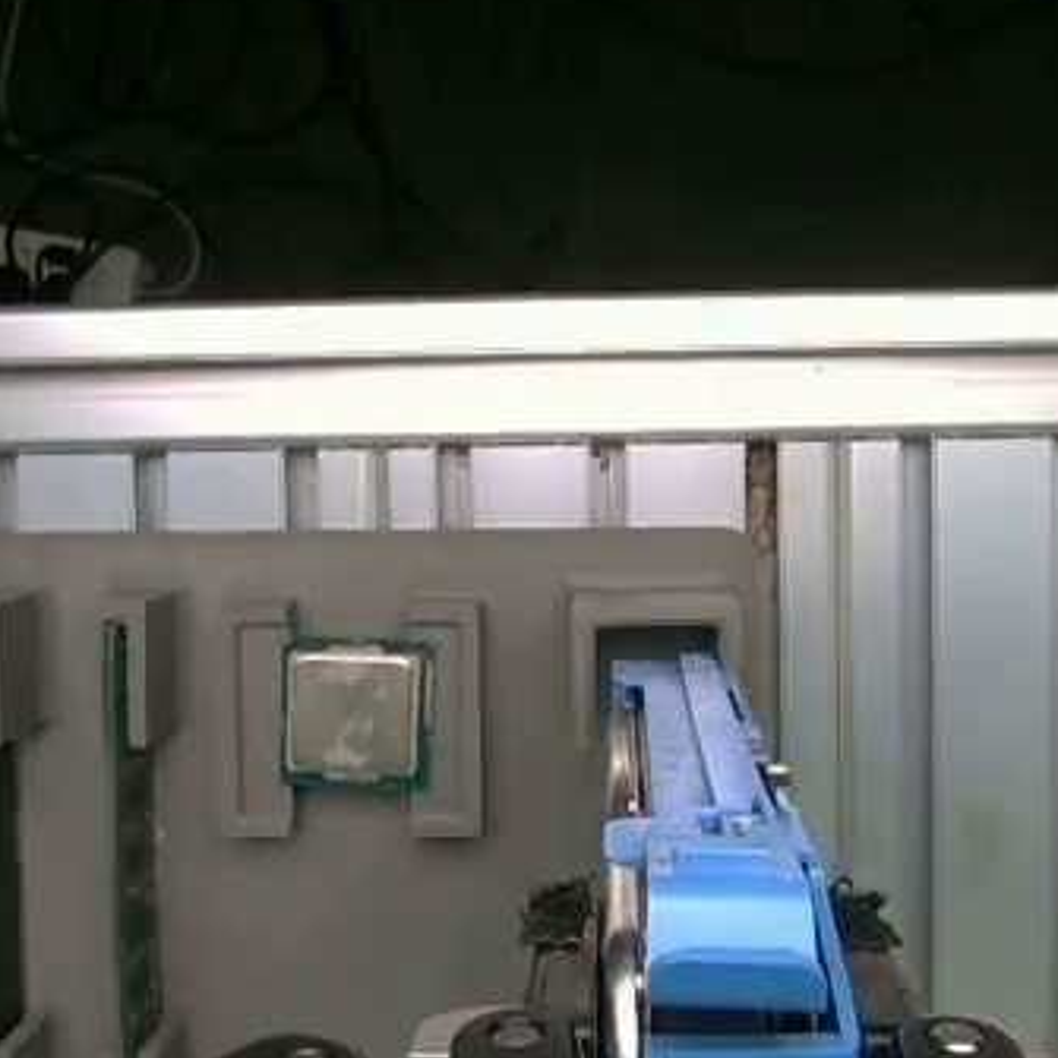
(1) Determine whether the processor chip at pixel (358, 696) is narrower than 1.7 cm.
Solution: Nope.
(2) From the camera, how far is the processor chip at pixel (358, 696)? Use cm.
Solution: About 30.3 cm.
